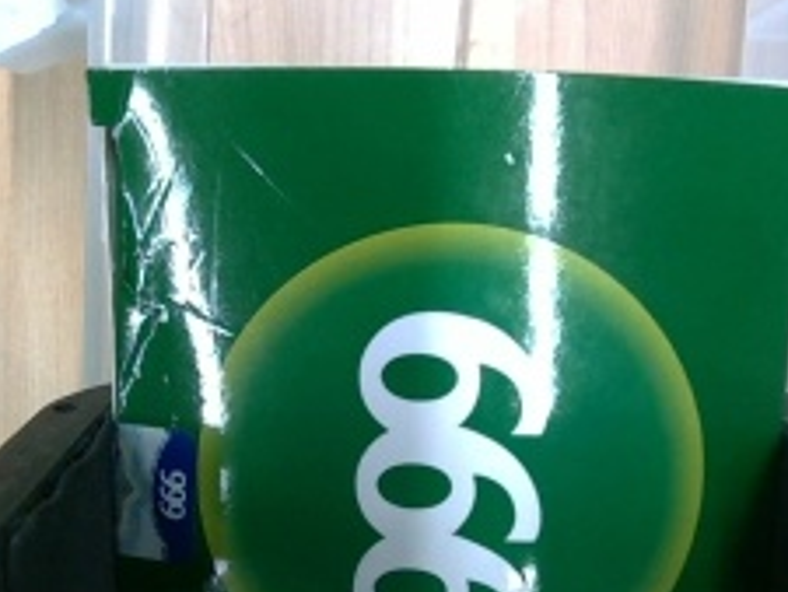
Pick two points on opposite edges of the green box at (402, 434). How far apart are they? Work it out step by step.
Physical size ≈ 7.1 cm
Edges: (124, 434), (775, 434)
Apparent size = 775 − 124 = 651 px
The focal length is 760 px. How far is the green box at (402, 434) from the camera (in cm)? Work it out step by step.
Distance from the camera = focal length × physical size ÷ apparent size = 760 × 7.1 ÷ 651 = 8.3 cm
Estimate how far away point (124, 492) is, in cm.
8.4
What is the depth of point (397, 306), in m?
0.08
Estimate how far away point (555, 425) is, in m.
0.08
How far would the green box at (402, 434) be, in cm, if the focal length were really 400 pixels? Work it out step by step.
Distance from the camera = focal length × physical size ÷ apparent size = 400 × 7.1 ÷ 651 = 4.4 cm
